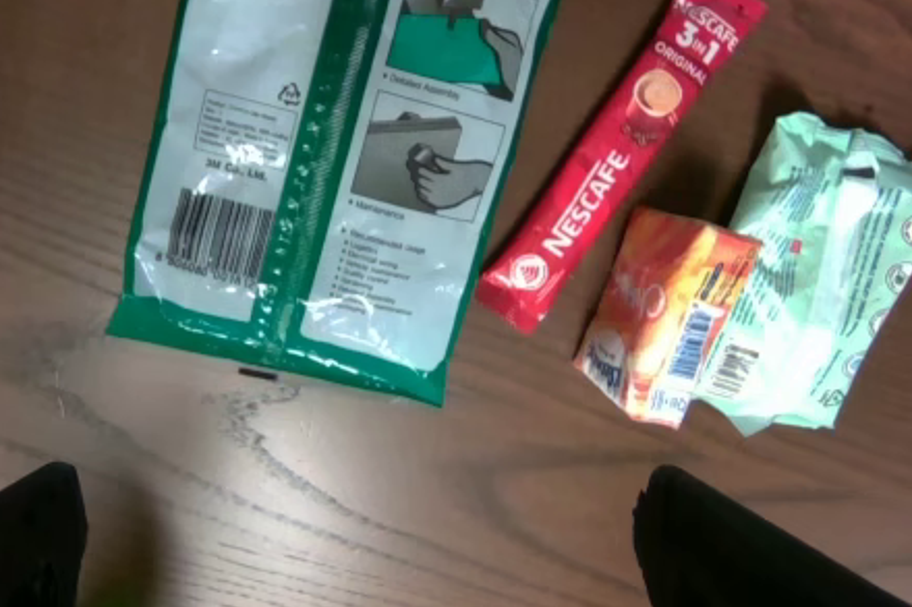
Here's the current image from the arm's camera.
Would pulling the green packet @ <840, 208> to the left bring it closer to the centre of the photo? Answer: yes
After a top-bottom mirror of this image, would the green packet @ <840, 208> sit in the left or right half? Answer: right
